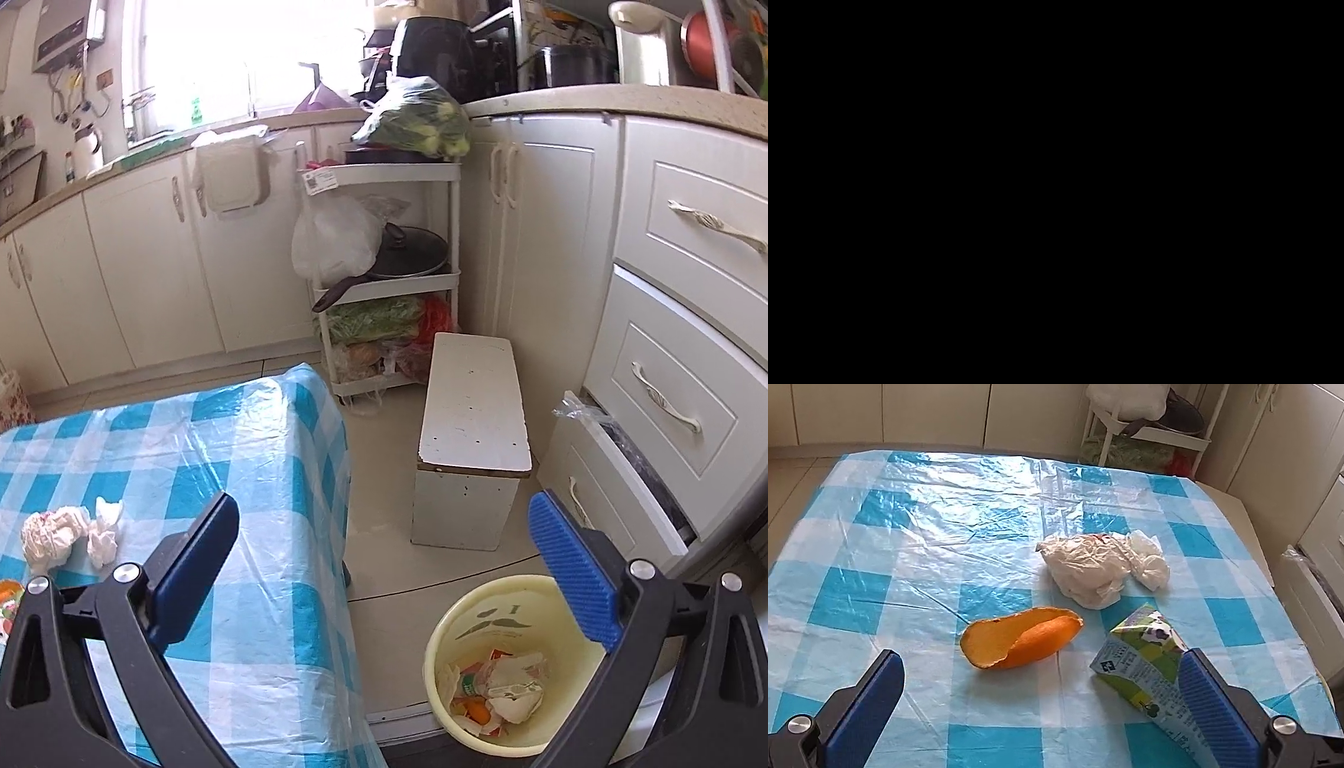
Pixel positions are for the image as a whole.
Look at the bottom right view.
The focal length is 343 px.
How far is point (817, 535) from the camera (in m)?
0.262
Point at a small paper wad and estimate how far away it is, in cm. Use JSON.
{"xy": [1148, 560], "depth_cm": 29.5}
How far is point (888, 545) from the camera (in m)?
0.273
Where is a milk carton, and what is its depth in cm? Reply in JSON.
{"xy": [1144, 680], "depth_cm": 19.7}
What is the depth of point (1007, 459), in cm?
40.8
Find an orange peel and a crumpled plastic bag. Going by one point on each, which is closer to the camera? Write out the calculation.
Orange peel: at (1021, 645), depth ~ 20.8 cm
Crumpled plastic bag: at (1089, 570), depth ~ 25.2 cm
Depths: 20.8 < 25.2
Closer to the camera: orange peel
